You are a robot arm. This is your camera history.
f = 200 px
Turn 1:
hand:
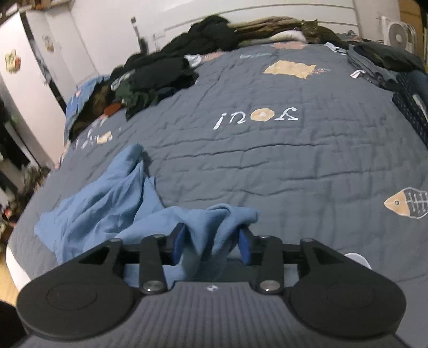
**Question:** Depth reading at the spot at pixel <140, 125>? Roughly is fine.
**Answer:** Approximately 573mm

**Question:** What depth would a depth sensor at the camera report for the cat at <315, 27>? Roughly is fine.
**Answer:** Approximately 877mm

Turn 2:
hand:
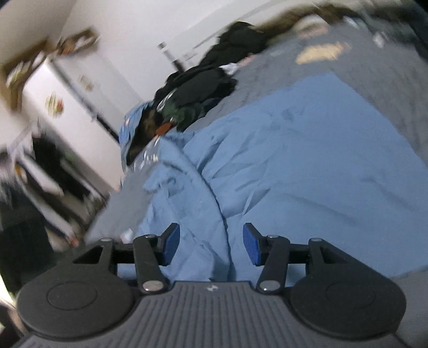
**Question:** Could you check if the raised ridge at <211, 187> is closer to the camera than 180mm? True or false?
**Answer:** False

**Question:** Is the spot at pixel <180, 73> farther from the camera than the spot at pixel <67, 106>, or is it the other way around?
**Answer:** The spot at pixel <67, 106>

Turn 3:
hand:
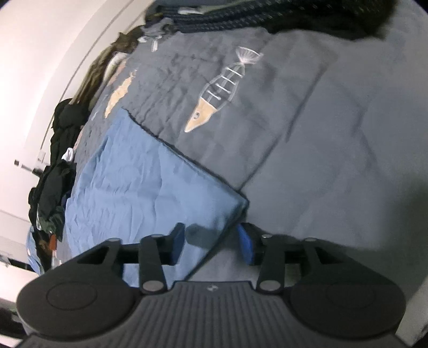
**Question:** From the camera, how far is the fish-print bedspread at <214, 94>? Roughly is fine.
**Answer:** Approximately 229mm

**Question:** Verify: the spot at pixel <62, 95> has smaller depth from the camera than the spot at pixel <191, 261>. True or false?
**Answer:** False

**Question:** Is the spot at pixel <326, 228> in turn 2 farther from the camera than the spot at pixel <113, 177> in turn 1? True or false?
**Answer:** False

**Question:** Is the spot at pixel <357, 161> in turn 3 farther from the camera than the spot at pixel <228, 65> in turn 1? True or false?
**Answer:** False

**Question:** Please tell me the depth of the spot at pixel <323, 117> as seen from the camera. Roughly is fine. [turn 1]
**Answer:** Approximately 376mm

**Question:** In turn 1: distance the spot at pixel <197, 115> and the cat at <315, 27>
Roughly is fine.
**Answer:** Approximately 1146mm

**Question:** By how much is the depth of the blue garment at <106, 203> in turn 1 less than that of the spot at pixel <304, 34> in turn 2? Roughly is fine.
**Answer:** 603mm

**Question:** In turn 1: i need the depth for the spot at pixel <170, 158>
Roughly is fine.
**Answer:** Approximately 405mm

